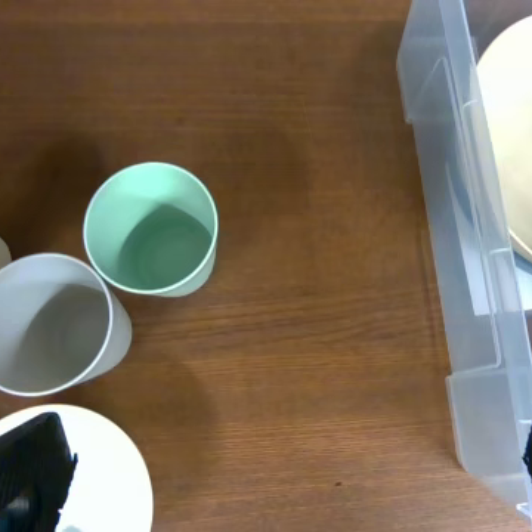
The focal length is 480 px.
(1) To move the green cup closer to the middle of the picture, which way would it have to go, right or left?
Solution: right
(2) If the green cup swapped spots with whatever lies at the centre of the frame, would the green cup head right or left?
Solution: right
